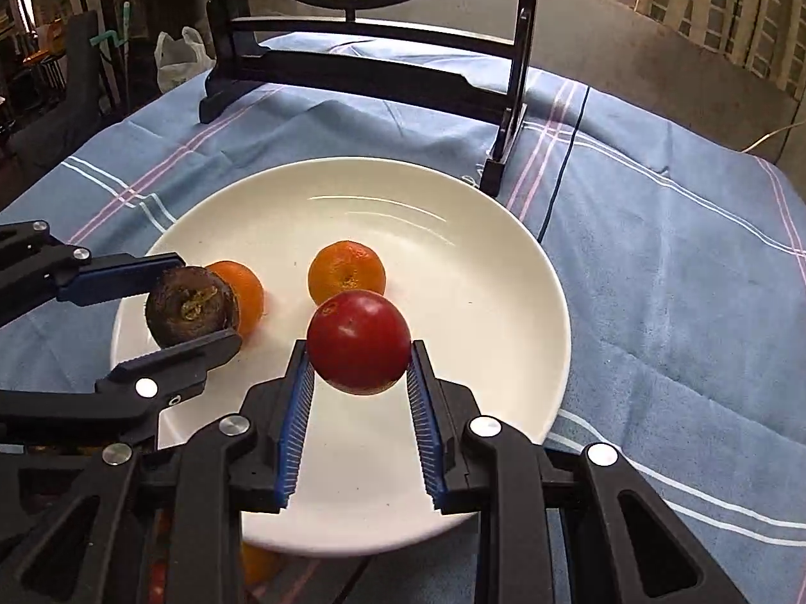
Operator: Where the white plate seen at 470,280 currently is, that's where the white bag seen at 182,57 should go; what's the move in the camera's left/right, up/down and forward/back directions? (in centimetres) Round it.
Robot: right by 64 cm, down by 64 cm, back by 82 cm
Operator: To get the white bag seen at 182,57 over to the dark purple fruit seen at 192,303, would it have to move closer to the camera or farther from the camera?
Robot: closer
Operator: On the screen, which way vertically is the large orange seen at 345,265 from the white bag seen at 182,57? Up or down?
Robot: down
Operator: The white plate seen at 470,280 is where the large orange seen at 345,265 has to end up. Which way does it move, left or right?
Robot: right
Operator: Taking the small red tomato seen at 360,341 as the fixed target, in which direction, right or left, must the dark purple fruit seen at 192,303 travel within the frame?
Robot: right
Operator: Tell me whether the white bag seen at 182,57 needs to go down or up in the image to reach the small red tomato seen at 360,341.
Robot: down
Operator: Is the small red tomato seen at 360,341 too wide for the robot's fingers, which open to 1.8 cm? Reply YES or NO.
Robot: YES
